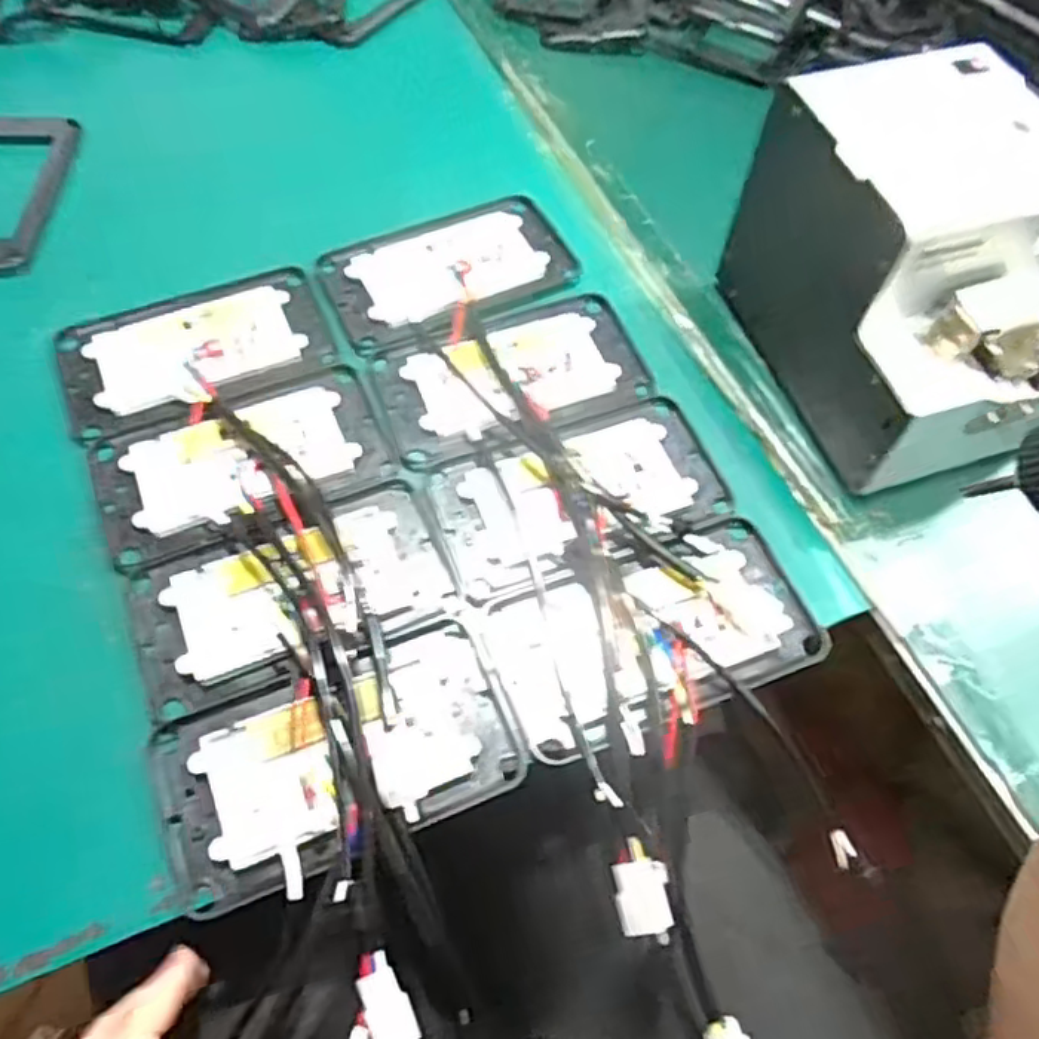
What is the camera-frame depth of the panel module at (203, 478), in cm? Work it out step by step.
Opposite edges: (99, 514), (375, 414)
Actual size parallel to the image plane ≈ 15.8 cm
Size in the image = sqrt((375 - 99)^2 + (514 - 414)^2) = 294 px
Focal length ≈ 840 px
Depth = focal length * actual size / size in the image = 840 * 15.8 / 294 = 45.1 cm
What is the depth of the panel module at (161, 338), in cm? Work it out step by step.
Opposite edges: (62, 390), (323, 315)
Actual size parallel to the image plane ≈ 16.0 cm
Size in the image = sqrt((323 - 62)^2 + (390 - 315)^2) = 272 px
Depth = focal length * actual size / size in the image = 840 * 16.0 / 272 = 49.4 cm
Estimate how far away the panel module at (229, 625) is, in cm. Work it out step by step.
Opposite edges: (137, 660), (436, 547)
Actual size parallel to the image plane ≈ 15.9 cm
Size in the image = sqrt((436 - 137)^2 + (660 - 547)^2) = 320 px
Depth = focal length * actual size / size in the image = 840 * 15.9 / 320 = 41.7 cm
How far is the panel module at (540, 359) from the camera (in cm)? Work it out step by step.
Opposite edges: (387, 415), (630, 340)
Actual size parallel to the image plane ≈ 14.9 cm
Size in the image = sqrt((630 - 387)^2 + (415 - 340)^2) = 254 px
Depth = focal length * actual size / size in the image = 840 * 14.9 / 254 = 49.3 cm
